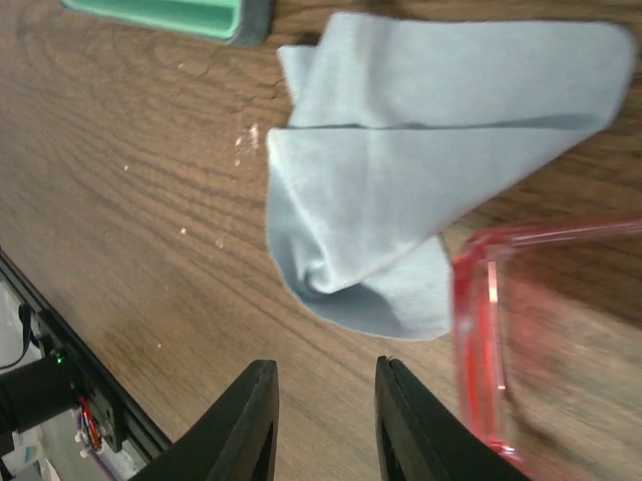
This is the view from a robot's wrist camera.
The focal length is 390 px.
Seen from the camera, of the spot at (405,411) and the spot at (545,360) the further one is the spot at (545,360).
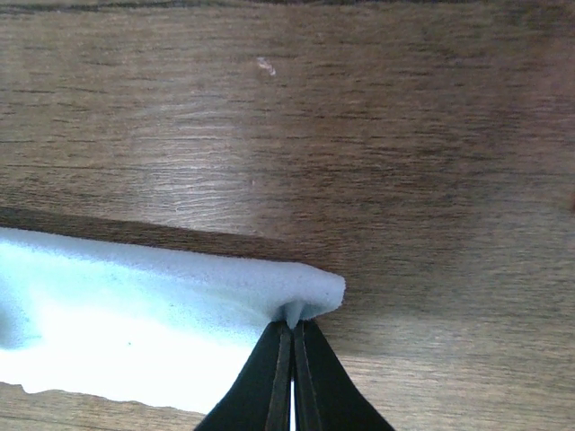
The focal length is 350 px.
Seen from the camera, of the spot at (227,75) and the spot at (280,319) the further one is the spot at (280,319).
